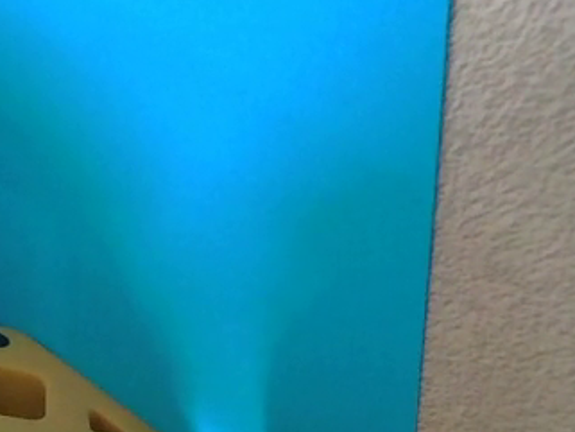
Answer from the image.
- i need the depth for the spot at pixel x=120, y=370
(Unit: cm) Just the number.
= 10.6
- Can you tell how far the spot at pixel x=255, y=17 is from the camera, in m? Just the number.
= 0.063
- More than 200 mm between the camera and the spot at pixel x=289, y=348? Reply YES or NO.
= NO
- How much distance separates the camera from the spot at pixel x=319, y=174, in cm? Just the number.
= 6.6
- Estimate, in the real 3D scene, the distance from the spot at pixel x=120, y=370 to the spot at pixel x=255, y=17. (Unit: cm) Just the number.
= 6.4
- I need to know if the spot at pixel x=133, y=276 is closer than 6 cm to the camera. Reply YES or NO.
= NO
